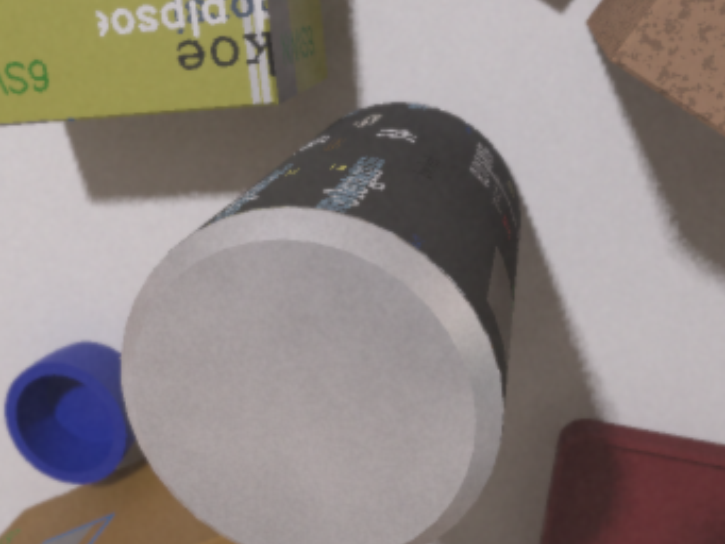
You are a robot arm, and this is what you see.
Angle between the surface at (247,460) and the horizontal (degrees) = 0
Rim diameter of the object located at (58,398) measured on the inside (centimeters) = 3.4
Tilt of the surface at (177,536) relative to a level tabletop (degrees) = 90
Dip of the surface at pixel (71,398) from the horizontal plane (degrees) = 0
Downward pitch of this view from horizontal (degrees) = 68
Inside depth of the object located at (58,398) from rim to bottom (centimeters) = 1.7
